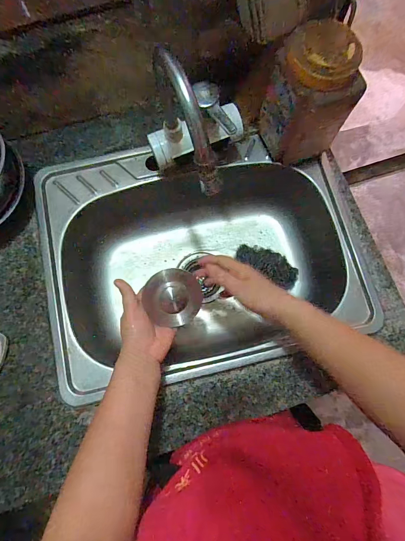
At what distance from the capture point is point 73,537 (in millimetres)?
300

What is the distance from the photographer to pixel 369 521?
204 mm

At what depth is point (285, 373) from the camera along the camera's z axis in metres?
0.515

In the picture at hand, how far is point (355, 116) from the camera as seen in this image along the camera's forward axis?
1.973 metres

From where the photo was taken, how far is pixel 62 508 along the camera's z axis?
31.6 cm

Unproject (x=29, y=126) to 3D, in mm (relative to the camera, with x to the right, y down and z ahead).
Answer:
(-312, -258, 577)

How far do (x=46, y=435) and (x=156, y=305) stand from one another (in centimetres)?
27.3

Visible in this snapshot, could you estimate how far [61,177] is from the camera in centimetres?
60.1

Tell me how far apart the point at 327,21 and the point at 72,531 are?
0.684m

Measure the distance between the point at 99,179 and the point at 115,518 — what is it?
1.684 feet

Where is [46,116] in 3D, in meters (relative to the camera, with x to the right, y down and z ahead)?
(-0.281, -0.277, 0.578)

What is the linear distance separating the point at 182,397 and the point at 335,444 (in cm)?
28.1

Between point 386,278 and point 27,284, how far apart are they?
0.616m

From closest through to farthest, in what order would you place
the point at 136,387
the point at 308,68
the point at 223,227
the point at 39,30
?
the point at 136,387
the point at 308,68
the point at 39,30
the point at 223,227

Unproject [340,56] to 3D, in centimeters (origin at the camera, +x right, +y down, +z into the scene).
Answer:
(18.9, -29.2, 43.9)

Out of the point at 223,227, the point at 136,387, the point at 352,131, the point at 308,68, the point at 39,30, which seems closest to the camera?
the point at 136,387

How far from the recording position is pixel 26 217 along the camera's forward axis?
57.6 cm

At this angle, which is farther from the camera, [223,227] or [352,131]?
[352,131]

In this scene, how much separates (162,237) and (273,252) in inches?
9.75

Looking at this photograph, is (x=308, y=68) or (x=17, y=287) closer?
(x=308, y=68)

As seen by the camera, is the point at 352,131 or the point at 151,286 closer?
the point at 151,286

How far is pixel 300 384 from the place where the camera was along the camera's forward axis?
0.510 m

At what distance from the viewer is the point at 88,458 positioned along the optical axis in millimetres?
346
